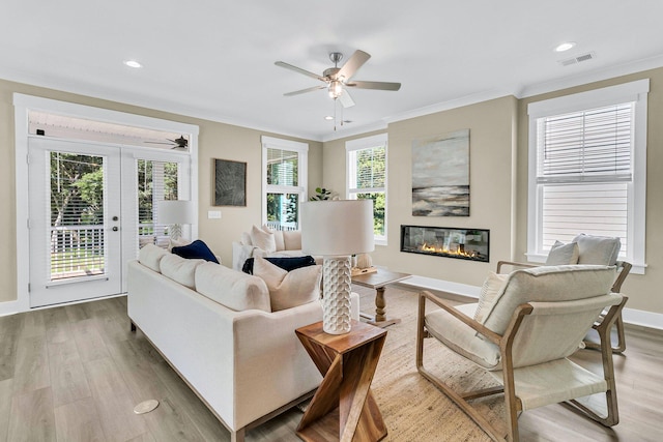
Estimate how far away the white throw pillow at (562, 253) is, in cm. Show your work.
Opposite edges: (548, 254), (578, 254)
Real span ≈ 27.6 cm
Span in the image = 578 - 548 = 30 px
Focal length ≈ 320 px
Depth = focal length × real span / span in the image = 320 × 27.6 / 30 = 294.4 cm
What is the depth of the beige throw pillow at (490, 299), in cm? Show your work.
Opposite edges: (501, 274), (477, 322)
Real span ≈ 31.5 cm
Span in the image = √((501 - 477)² + (322 - 274)²) = 54 px
Depth = focal length × real span / span in the image = 320 × 31.5 / 54 = 186.7 cm
